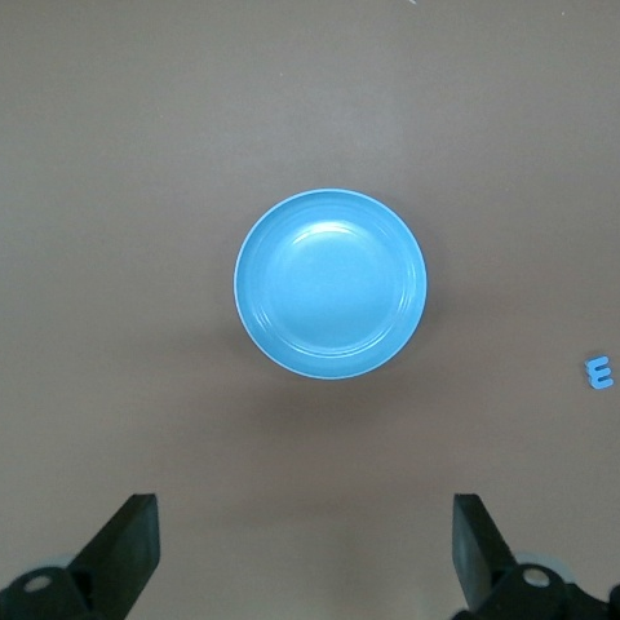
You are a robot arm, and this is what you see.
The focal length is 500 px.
The span of the blue plate from edge to edge is 20 centimetres.
